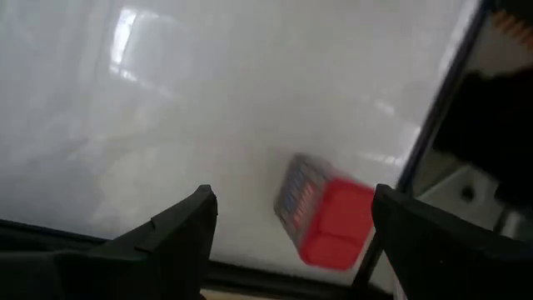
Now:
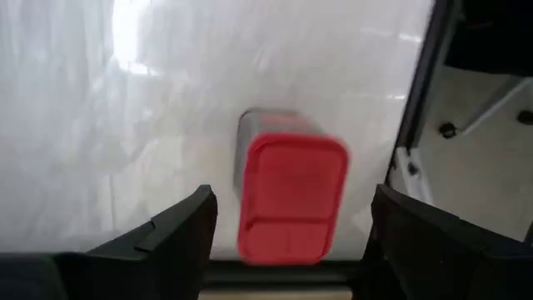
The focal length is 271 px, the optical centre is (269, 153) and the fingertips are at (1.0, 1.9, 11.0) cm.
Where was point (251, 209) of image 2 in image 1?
[319, 225]
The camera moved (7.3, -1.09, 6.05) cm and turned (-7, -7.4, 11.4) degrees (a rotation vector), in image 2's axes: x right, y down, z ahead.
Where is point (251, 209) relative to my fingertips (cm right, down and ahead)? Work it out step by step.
Same point in image 1: (319, 225)
Lens distortion: small
With the camera's turn undone = (319, 225) rotated by (7, 7.4, -11.4) degrees = (365, 178)
Disparity in x = 365 - 251 = 114 px
Pixels from centre = 365 - 269 = 96 px
Depth = (focal length * move right - pixels from centre * move ahead) / disparity = (271 * 7.3 - 96 * 6.05) / 114 = (1978.3 - 580.8) / 114 = 1397.5 / 114 = 12.3 cm
Right of the camera = (x - centre x) * depth / focal length = (251 - 269) * 12.3 / 271 = -0.8 cm
Down from the camera = (y - centre y) * depth / focal length = (209 - 153) * 12.3 / 271 = 2.5 cm
Offset = (right, down, depth) - fingertips = (-0.8, 2.5, 12.3) - (1.0, 1.9, 11.0) = (-1.8, 0.6, 1.3) cm
Would closing now pinch that exact spot? maybe
